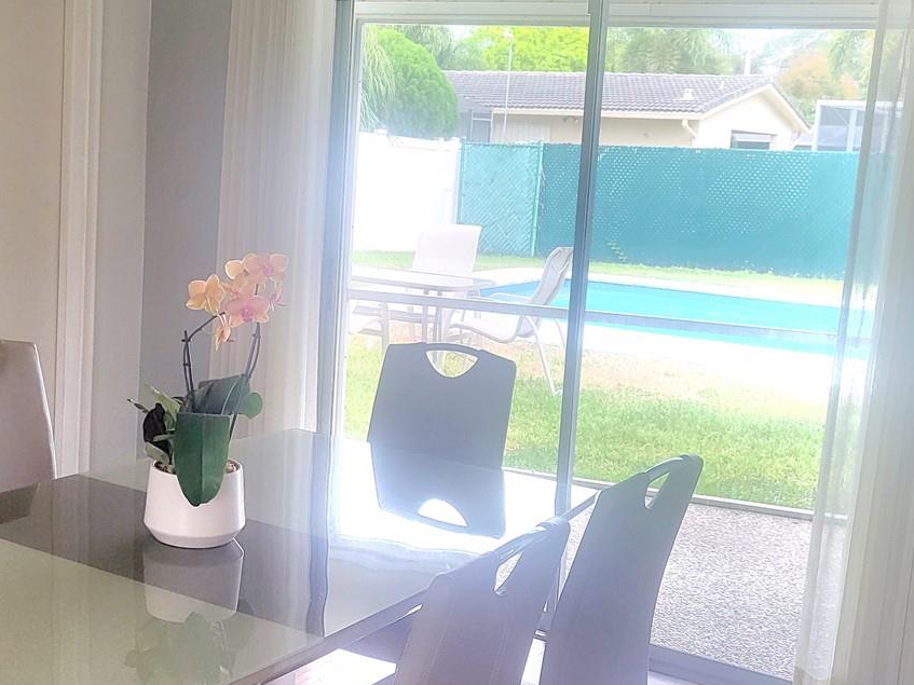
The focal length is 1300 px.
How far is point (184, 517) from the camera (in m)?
2.258
